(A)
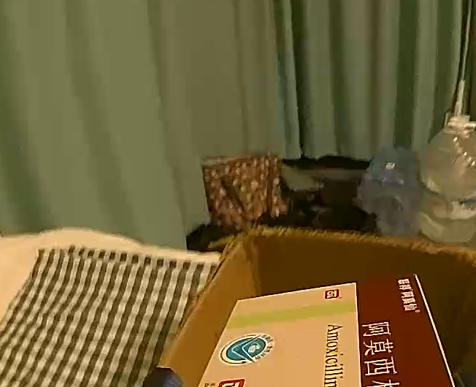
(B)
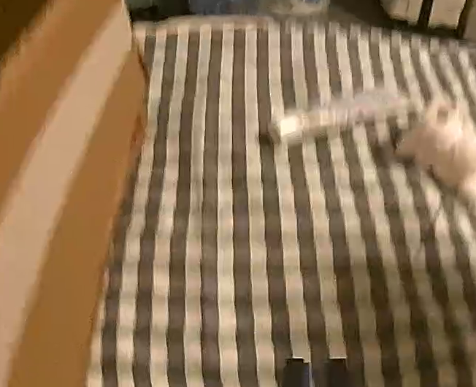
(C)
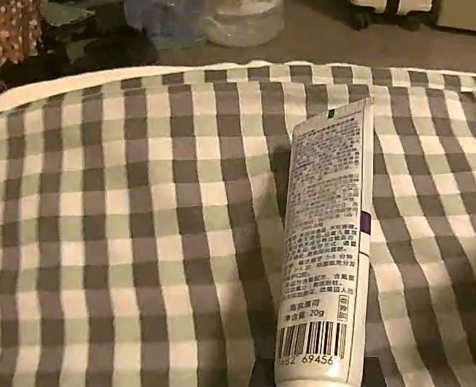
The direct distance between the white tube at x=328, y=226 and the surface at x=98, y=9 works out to 63.8 inches.
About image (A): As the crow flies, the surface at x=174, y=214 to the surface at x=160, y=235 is 4.1 inches.
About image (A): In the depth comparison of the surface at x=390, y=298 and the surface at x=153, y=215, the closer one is the surface at x=390, y=298.
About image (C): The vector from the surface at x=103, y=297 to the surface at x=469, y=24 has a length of 59.6 inches.
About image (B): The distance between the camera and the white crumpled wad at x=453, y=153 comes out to 9.9 inches.
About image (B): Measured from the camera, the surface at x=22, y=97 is 5.5 inches away.
